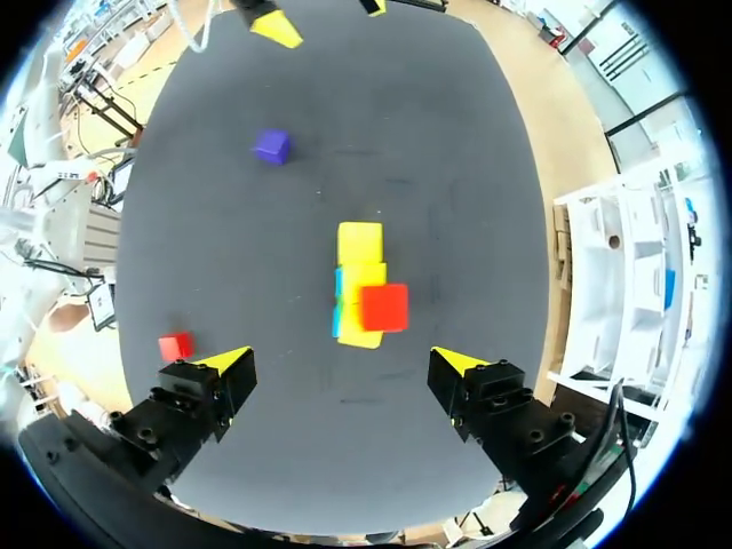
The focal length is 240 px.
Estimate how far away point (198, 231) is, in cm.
25.6
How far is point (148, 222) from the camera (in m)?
0.250
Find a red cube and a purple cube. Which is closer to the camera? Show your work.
Red cube: pixel (384, 303), depth ≈ 15.0 cm
Purple cube: pixel (272, 142), depth ≈ 23.7 cm
Depths: 15.0 < 23.7
Closer: red cube
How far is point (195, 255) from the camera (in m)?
0.255
